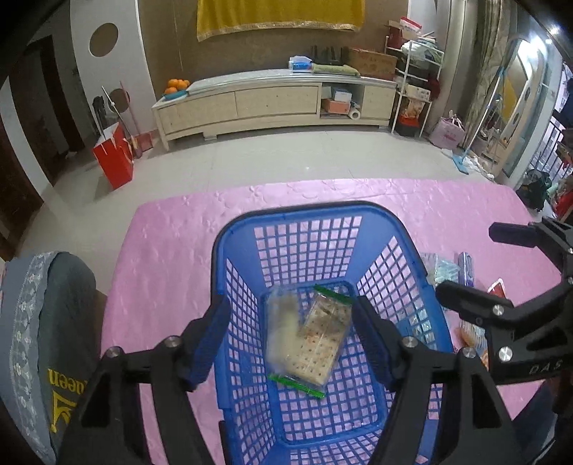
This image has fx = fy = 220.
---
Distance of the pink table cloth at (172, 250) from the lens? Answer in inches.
12.7 inches.
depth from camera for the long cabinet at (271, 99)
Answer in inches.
46.6 inches.
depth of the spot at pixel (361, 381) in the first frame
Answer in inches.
8.3 inches.
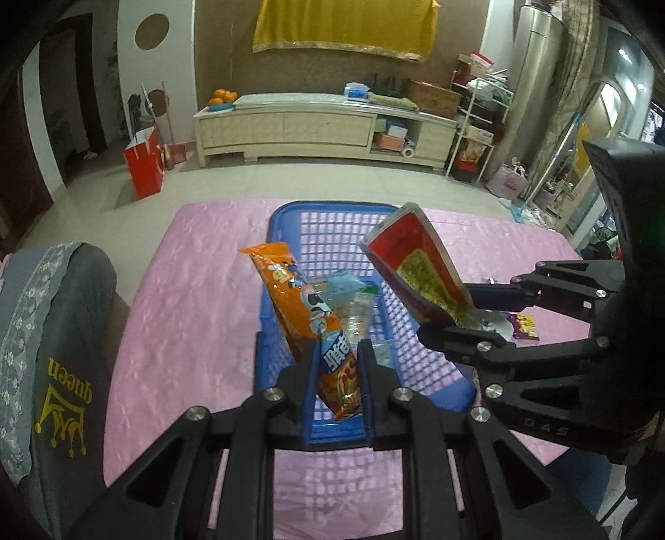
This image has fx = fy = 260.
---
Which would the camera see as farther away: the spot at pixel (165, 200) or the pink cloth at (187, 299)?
The spot at pixel (165, 200).
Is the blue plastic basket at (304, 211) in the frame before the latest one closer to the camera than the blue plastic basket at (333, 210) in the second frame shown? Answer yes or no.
Yes.
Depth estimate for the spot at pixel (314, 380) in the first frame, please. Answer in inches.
8.2 inches.
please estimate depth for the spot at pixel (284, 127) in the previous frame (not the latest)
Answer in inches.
55.5 inches.
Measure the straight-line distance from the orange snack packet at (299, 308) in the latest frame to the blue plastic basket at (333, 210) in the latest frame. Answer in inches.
8.1 inches.
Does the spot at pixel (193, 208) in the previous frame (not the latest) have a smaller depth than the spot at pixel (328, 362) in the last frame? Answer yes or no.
No.
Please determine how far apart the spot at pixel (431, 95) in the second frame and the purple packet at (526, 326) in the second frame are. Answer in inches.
61.3 inches.
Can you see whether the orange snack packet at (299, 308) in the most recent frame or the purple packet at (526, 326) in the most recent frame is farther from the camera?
The purple packet.
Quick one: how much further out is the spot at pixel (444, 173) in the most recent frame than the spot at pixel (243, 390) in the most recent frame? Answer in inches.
54.1 inches.
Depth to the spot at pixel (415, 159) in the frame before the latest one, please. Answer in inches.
48.8 inches.
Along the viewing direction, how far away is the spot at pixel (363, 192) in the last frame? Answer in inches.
52.3 inches.
